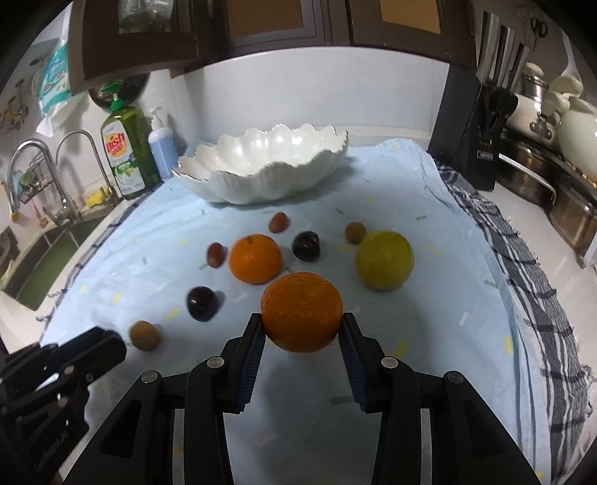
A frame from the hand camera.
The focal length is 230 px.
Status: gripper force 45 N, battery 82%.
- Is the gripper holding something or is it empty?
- The gripper is holding a round orange fruit between its jaws.
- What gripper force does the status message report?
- The reported gripper force is 45 N.
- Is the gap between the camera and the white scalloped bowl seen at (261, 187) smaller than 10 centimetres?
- no
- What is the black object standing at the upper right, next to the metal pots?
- It is a knife block with several knives in it.
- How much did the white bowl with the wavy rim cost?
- The photo can't show what the bowl cost, so I can't tell.
